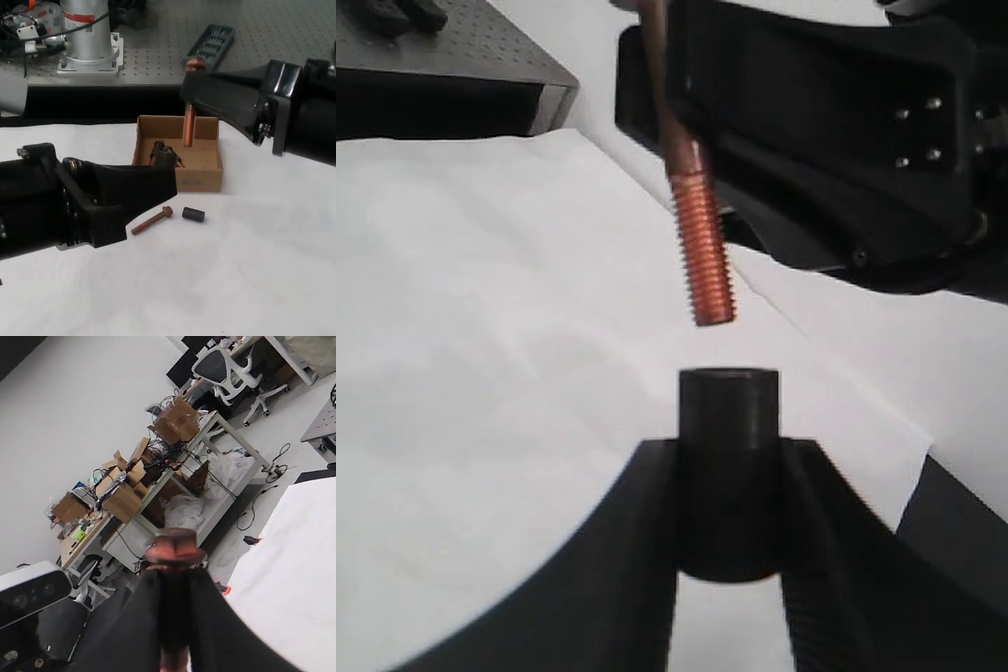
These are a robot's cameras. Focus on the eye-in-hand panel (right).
Q1. How far should the jaws open to grab the black sleeve at (728, 420) (centimetres)?
A1. 1.5

Q2. How long does the black sleeve at (728, 420) measure from end to end (centimetres)?
A2. 3.2

Q3. What's the camera depth reading for the black sleeve at (728, 420) (centimetres)?
A3. 10.6

